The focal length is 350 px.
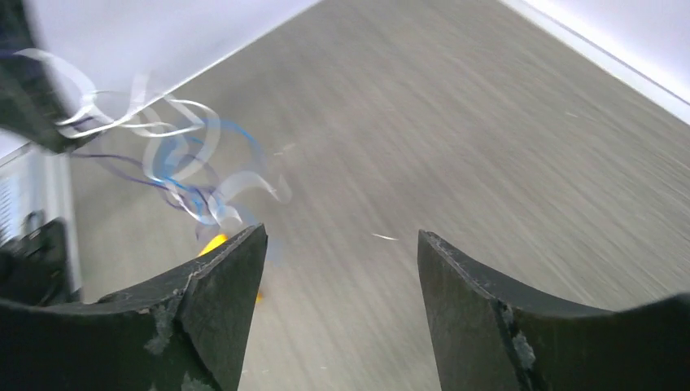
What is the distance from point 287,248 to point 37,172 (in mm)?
497

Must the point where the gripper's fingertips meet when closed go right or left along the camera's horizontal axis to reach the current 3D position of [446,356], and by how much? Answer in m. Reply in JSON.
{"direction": "right", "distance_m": 0.034}

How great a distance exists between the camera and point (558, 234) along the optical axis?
347 mm

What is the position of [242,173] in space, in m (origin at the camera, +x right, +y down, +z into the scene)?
(-0.143, -0.032, 0.480)

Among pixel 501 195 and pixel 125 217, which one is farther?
pixel 125 217

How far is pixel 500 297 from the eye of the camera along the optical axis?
0.077m

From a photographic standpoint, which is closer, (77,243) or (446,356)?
(446,356)

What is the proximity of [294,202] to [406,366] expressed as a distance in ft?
0.734

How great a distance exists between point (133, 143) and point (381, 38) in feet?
1.391

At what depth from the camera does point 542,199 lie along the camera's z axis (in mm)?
366

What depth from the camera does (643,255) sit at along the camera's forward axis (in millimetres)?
322

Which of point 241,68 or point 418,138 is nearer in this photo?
point 418,138

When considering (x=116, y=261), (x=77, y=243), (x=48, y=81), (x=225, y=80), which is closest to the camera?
(x=48, y=81)

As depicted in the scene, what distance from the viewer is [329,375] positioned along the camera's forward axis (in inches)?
13.50

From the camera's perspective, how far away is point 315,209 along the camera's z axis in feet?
1.402

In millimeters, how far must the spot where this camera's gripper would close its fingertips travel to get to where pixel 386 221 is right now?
254

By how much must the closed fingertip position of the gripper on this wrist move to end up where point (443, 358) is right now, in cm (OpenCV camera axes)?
(3.4, 3.4, -3.9)

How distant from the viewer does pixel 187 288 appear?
8.3 centimetres

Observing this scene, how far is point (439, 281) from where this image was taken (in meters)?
0.114

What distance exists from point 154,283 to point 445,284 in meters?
0.082

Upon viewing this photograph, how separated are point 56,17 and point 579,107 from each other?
2.373 ft

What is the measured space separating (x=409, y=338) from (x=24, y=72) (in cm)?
35.2

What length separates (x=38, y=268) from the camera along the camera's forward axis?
0.446 metres

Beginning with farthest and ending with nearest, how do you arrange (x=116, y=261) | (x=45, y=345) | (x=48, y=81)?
(x=116, y=261), (x=48, y=81), (x=45, y=345)

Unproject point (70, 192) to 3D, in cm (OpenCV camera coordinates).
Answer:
(-43.6, -0.6, 54.9)

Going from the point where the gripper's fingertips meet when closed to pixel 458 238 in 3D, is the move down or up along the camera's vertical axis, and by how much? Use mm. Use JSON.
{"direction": "down", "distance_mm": 27}

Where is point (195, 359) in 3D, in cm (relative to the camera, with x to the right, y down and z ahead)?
(-3.6, 3.9, 8.3)
